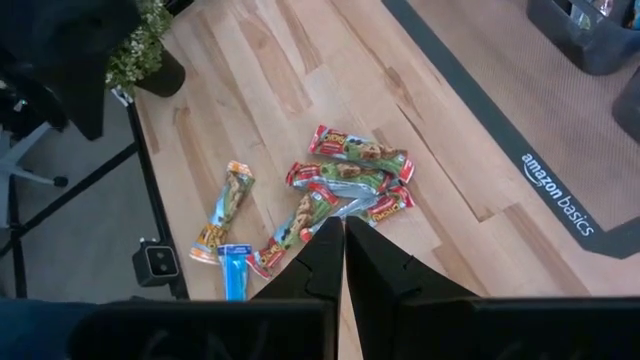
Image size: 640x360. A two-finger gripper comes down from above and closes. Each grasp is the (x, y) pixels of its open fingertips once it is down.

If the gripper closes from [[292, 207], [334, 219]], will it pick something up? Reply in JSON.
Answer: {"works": true}

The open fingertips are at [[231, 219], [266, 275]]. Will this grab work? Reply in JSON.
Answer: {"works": false, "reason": "off_balance"}

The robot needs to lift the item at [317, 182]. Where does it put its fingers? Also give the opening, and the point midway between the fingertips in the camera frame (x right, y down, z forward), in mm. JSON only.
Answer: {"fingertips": [[294, 203], [337, 220]], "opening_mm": 60, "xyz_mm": [-3, 41, 396]}

